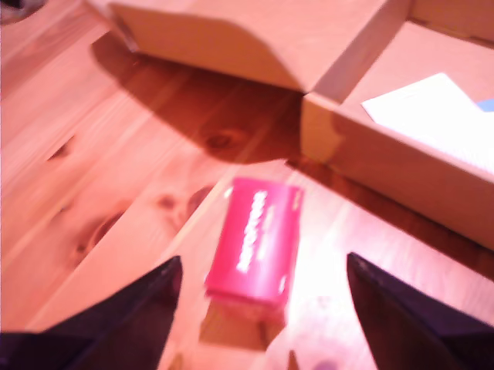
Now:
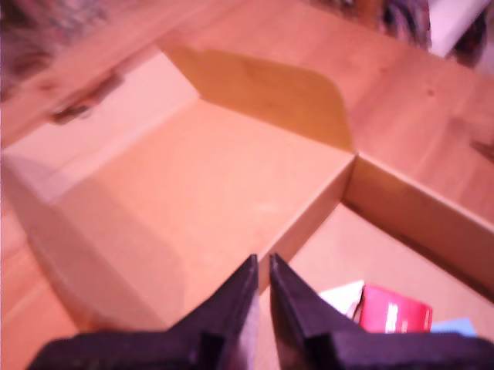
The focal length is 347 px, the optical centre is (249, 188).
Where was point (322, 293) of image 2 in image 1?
[407, 87]
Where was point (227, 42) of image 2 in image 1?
out of view
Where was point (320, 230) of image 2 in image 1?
[394, 43]
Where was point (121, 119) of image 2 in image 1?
out of view
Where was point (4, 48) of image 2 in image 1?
out of view
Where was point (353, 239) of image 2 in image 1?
[427, 46]
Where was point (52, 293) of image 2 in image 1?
[157, 122]
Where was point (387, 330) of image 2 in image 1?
[475, 97]
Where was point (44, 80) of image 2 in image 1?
out of view
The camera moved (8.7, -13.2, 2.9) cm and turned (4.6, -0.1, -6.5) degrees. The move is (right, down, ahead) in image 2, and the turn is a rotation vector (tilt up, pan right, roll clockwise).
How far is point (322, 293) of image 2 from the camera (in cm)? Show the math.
In image 1: (407, 87)
Lens distortion: small
With the camera's turn undone = (407, 87) rotated by (-4.6, 0.1, 6.5) degrees = (414, 135)
Disparity in y = 135 - 293 = -158 px
Pixels from centre = 135 - 188 = -53 px
Depth = (focal length × move down - pixels from centre × move ahead) / disparity = (347 × (-13.2) - (-53) × 2.9) / (-158) = (-4580.4 - (-153.7)) / (-158) = -4426.7 / (-158) = 28.0 cm
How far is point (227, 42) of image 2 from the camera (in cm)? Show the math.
In image 1: out of view, so can't triangulate
Estimated depth ≈ 47.5 cm
